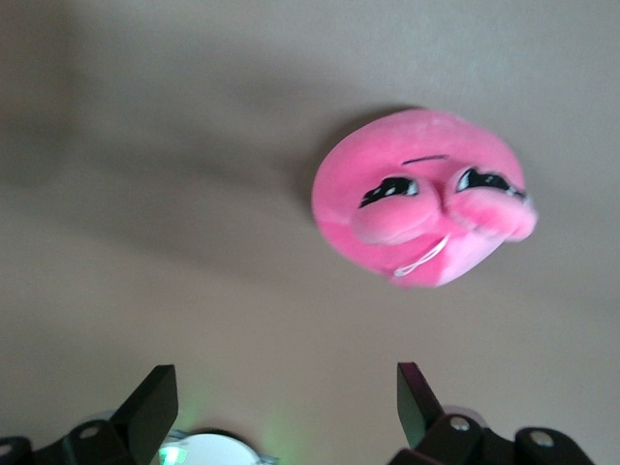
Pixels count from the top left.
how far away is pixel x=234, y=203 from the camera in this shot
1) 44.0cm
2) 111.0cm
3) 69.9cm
1
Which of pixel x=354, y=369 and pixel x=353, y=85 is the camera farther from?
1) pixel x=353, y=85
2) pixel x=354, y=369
2
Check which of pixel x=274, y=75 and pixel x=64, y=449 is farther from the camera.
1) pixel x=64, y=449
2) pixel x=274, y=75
2
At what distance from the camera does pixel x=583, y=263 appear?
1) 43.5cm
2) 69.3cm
1
